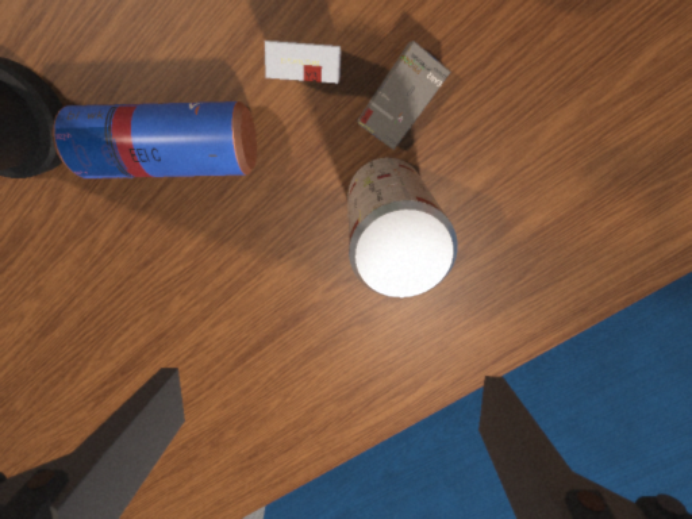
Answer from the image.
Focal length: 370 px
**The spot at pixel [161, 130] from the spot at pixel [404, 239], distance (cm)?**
18.5

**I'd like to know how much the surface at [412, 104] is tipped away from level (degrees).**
0

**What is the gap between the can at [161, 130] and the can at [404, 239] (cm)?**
7.9

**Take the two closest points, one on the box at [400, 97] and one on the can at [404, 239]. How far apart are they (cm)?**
1.0

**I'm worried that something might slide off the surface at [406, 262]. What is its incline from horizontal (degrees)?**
0

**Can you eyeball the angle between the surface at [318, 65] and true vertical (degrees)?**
90

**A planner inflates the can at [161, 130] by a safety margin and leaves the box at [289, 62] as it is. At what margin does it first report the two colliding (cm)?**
3.1

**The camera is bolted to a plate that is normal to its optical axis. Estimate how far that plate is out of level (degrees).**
27

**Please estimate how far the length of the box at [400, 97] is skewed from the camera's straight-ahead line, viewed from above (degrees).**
34

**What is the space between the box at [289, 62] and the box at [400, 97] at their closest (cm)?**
2.8

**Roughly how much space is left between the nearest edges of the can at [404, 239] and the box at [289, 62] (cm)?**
6.7

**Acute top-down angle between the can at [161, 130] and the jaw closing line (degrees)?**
1

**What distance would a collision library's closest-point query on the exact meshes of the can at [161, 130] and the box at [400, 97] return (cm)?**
8.3

